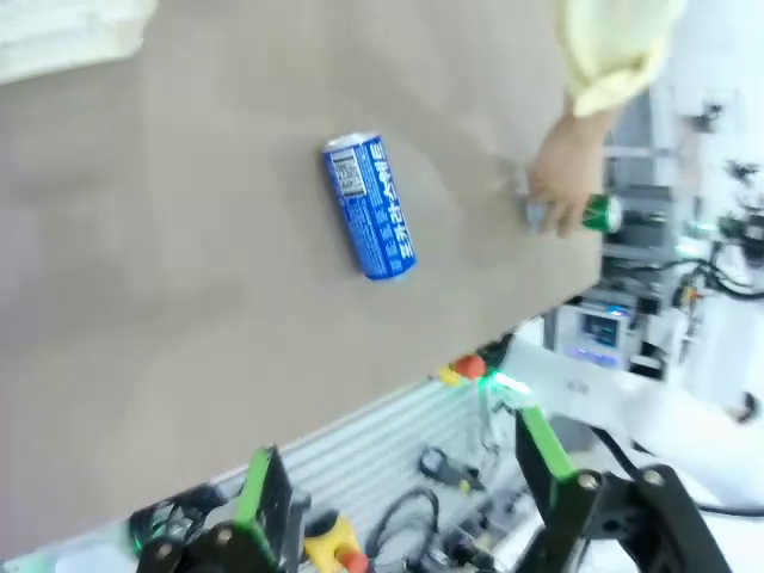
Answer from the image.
Prompt: Looking at the blue can at pixel (356, 155), how wide is it?
Options: 10.6cm | 5.2cm
Response: 5.2cm

Prompt: From end to end, how long is the blue can at pixel (356, 155)?
Options: 39.1cm | 14.1cm | 19.8cm | 27.8cm
Response: 14.1cm

